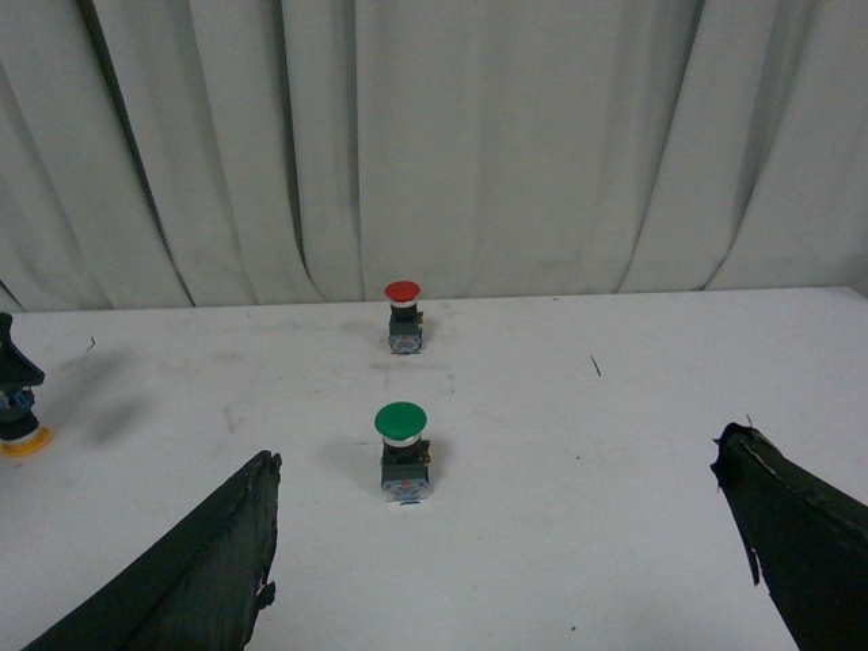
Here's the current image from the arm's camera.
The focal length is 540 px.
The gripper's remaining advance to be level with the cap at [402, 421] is twenty-three centimetres.
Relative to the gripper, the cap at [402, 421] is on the left.
